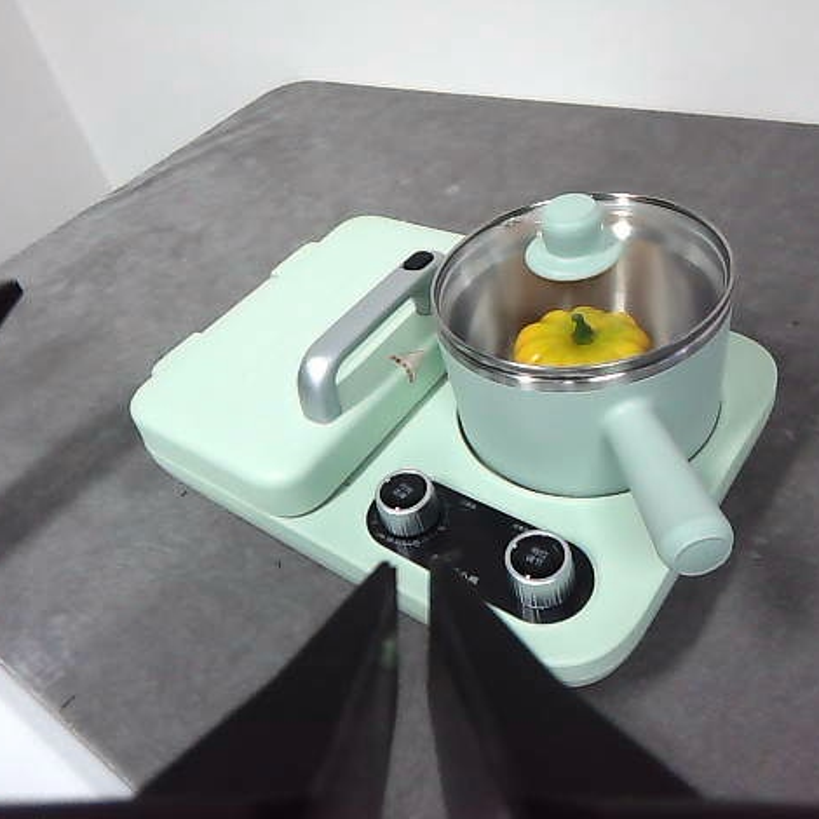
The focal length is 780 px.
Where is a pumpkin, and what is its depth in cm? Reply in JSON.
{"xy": [582, 337], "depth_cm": 42.2}
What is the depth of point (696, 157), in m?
0.754
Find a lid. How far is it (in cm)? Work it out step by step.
Position in the image: (586, 263)
Edges: (435, 303), (731, 278)
Span in pixels = √((731 - 435)² + (303 - 278)²) = 297 px
True span ≈ 15.2 cm
Distance from the camera = focal length × true span / span in pixels = 780 × 15.2 / 297 = 39.9 cm
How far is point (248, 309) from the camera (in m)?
0.562
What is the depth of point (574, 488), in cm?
42.2
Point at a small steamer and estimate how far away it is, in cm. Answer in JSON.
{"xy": [579, 392], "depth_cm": 37.3}
